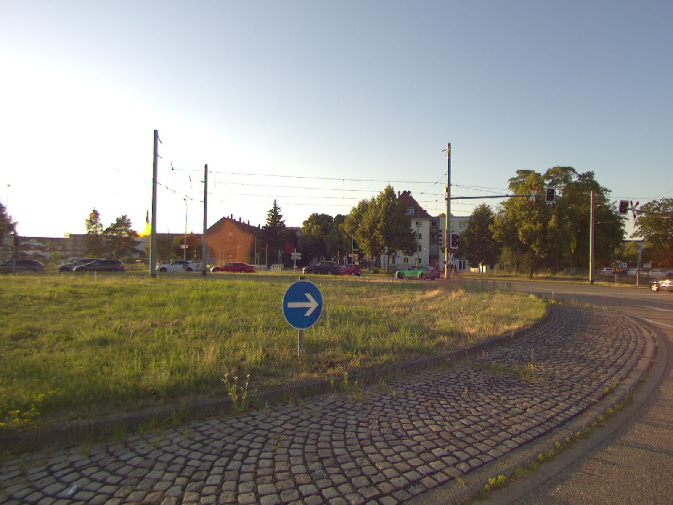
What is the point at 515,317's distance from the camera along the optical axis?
8885mm

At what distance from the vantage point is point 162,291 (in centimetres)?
1164

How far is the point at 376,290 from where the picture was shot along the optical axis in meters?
15.4

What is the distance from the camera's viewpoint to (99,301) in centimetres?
976

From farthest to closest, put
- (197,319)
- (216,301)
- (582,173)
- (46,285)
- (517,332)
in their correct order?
(582,173)
(46,285)
(216,301)
(517,332)
(197,319)

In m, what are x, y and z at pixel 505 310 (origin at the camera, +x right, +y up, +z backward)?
(4.18, -1.37, -10.09)

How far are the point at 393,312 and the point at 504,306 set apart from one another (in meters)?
3.66

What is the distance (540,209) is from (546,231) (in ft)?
12.2

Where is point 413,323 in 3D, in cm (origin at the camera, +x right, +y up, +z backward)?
(142, -125, -753)

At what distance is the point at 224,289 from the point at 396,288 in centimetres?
679

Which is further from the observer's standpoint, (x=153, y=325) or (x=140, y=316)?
(x=140, y=316)

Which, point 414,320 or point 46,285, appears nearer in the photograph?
point 414,320

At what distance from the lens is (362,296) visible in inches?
511

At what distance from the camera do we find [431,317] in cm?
886

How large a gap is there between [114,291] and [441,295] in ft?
33.0

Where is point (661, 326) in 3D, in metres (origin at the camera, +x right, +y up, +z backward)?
(7.56, -1.66, -9.38)

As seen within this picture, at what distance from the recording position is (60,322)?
22.2 feet

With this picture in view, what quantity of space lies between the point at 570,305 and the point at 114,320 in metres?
12.5

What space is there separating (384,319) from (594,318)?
5.66m

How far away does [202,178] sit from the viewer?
33.6 metres

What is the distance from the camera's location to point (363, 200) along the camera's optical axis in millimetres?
70486

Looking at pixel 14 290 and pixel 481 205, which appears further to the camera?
pixel 481 205

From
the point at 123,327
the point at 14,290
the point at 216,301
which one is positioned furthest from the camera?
the point at 14,290
